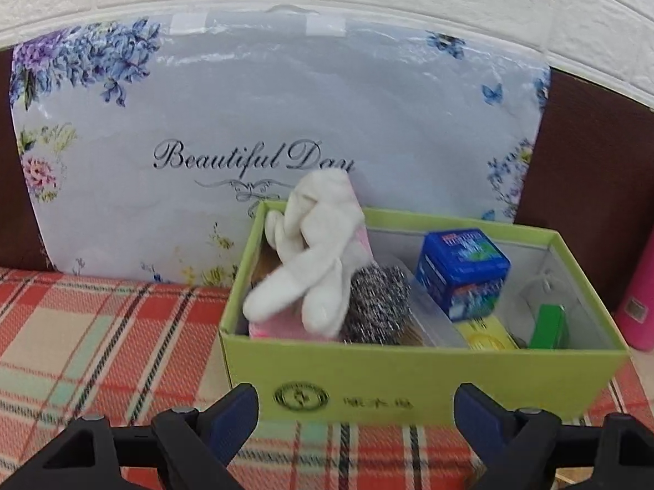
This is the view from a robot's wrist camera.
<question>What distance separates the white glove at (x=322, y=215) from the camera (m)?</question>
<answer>about 0.282 m</answer>
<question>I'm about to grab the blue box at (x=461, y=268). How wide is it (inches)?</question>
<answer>about 3.1 in</answer>
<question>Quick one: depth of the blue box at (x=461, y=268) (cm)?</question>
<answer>about 28.7 cm</answer>
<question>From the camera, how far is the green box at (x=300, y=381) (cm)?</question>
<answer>about 25.0 cm</answer>
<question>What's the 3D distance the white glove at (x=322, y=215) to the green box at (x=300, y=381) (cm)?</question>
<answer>about 11.3 cm</answer>
